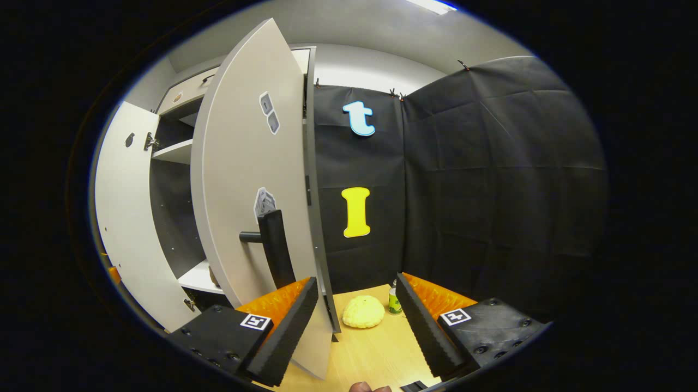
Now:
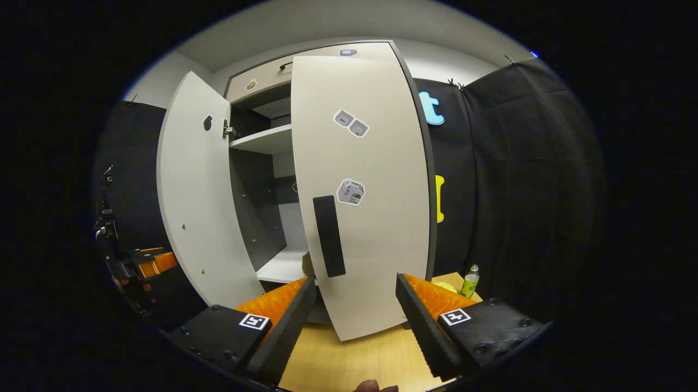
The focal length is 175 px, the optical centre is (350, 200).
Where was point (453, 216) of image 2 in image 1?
[382, 229]
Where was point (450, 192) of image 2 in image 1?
[377, 204]
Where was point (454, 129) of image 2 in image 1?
[385, 140]
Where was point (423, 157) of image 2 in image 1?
[303, 169]
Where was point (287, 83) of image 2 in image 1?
[204, 95]
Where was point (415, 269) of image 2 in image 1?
hidden
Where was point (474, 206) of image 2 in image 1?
[404, 217]
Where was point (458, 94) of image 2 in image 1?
[397, 104]
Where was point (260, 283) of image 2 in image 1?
[184, 290]
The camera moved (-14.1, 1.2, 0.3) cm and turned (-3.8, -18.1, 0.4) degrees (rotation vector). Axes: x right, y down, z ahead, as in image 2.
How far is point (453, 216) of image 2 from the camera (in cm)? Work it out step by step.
Match in image 1: (382, 229)
Lens distortion: too large to triangulate
Depth ≈ 101.4 cm
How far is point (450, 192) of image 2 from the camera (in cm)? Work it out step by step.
Match in image 1: (377, 204)
Lens distortion: too large to triangulate
Depth ≈ 99.1 cm
